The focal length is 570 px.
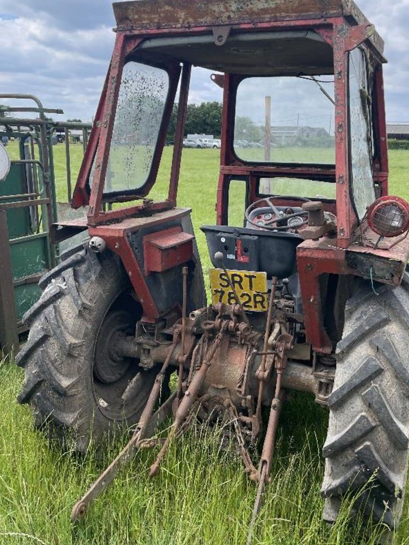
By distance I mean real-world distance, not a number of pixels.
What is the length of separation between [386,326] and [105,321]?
1.65 meters

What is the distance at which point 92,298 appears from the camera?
3.08 metres

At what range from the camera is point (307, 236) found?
262cm

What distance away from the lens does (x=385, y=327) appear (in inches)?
98.3

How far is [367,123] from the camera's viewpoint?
3.26 m

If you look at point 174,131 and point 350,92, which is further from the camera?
point 174,131

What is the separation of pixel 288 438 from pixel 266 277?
104 centimetres

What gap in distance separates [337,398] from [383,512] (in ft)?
1.61

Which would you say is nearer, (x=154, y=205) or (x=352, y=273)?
(x=352, y=273)

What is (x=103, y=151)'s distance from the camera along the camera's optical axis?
120 inches

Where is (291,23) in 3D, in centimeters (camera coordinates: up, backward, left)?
(111, -255, -39)

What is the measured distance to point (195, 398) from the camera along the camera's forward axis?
3116 mm

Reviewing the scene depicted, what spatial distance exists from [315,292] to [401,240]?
47 cm

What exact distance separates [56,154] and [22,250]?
24220 millimetres

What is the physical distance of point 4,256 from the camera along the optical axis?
4.84 m

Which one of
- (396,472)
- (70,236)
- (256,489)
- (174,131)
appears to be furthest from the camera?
(174,131)

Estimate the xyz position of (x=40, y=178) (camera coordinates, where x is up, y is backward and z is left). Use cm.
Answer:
(118, -727, 207)

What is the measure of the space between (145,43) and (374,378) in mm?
2010

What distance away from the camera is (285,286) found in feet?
11.1

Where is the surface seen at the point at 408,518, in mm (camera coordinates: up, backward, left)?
(-1113, -2540, -923)

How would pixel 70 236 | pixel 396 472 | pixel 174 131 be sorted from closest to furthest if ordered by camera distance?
pixel 396 472 → pixel 70 236 → pixel 174 131

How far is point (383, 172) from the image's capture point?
12.8 feet

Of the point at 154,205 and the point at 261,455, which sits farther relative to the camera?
the point at 154,205
